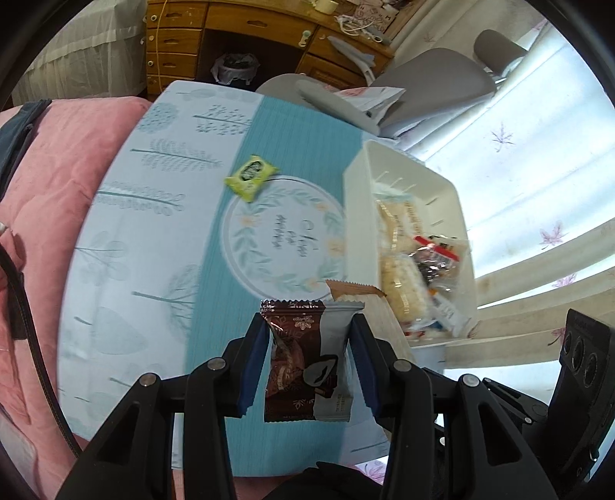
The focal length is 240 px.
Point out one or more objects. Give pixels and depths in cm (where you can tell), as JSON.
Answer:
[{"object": "grey chair", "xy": [434, 81], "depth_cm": 47.2}, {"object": "brown-and-white snack packet", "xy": [308, 362], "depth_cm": 11.1}, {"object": "white bin", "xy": [358, 215], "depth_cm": 33.6}, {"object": "table", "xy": [154, 231], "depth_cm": 27.1}, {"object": "small green packet", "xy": [252, 177], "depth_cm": 32.6}, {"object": "pink quilt", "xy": [50, 185]}]

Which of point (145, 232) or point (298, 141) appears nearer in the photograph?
point (145, 232)

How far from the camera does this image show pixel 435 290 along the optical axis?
37.8cm

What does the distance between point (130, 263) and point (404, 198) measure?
48.0 cm

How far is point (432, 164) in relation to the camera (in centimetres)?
53.0

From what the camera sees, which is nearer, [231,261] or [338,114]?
[231,261]

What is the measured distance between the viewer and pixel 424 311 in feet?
0.855

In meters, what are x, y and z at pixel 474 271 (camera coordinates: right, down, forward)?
(0.332, 0.020, 0.380)

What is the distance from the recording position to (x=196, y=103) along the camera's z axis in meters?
0.345

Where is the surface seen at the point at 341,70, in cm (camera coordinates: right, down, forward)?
(16.0, -86.9, 81.0)

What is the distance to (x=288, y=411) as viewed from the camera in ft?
0.377

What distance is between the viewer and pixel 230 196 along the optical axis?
32.5 centimetres

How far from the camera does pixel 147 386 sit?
6.0 cm

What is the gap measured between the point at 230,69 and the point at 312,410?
1.545 m

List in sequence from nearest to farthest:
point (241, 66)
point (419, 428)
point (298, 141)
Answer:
point (419, 428), point (298, 141), point (241, 66)

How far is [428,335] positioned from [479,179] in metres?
0.349

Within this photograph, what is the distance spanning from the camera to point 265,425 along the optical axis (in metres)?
0.256

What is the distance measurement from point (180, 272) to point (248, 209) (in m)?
0.132
